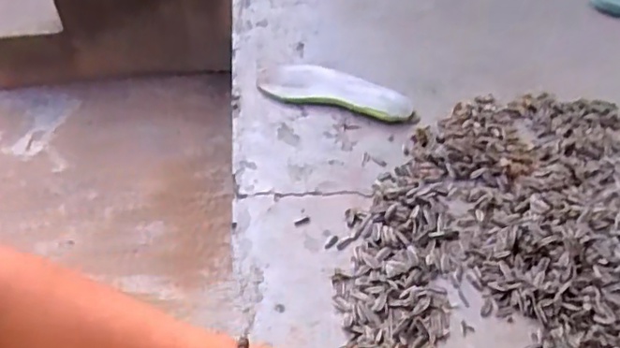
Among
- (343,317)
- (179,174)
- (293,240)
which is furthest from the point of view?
(179,174)

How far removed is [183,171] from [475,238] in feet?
3.93

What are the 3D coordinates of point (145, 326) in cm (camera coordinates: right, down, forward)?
(-9.0, 8.4, 32.2)

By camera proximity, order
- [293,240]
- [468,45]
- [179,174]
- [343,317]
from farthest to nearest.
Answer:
[179,174] → [468,45] → [293,240] → [343,317]

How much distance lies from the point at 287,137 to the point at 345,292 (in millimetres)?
249

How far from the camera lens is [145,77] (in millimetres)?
1861

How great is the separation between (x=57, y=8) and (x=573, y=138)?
1.51 metres

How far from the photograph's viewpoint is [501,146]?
28.29 inches

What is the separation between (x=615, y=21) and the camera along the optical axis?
0.88 meters

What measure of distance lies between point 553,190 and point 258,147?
1.164ft

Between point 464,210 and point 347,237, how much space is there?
13.5 centimetres

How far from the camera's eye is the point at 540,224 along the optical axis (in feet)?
2.05

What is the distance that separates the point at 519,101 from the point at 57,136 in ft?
4.74

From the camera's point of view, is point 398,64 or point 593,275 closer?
point 593,275

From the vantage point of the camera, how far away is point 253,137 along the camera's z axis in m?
0.76

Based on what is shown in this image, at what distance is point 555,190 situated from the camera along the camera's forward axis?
0.67 metres

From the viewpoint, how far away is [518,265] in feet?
1.96

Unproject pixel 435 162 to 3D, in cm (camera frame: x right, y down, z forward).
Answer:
(14.8, -1.4, 69.9)

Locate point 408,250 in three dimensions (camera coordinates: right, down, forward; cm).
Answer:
(10.4, 8.1, 62.2)

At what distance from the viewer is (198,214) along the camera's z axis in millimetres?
1598

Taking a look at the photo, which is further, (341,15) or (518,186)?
(341,15)

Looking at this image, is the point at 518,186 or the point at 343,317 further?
the point at 518,186

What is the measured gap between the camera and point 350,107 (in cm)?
77.4
